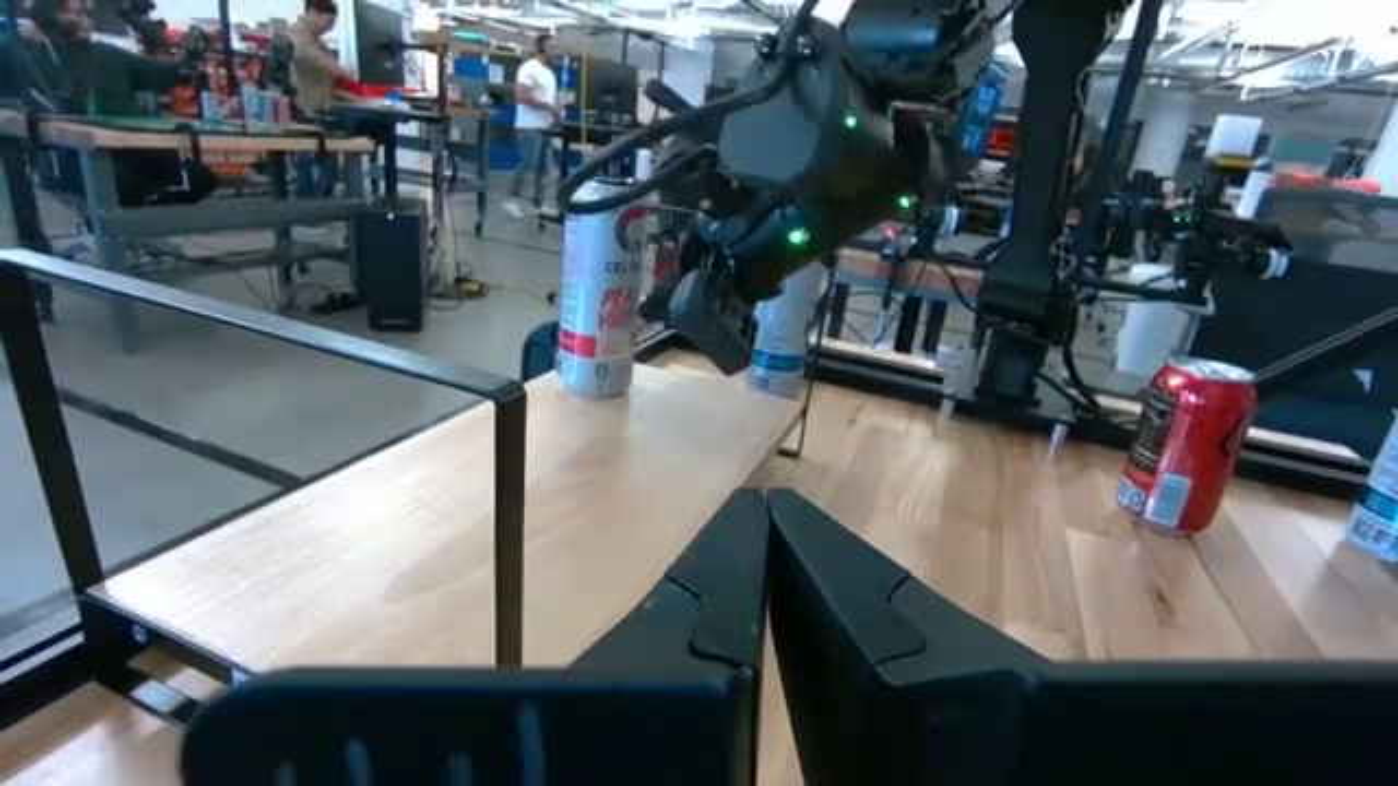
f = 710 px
Please tell me how long the red can located at 1202,394 is. In centimetres, please. Tell me briefly.
Best guess, 12.6 cm.
Now find how far the white can located at 599,291 is from the red can located at 1202,394. In centimetres, please. Tell me briefly.
Around 42.7 cm, point to point.
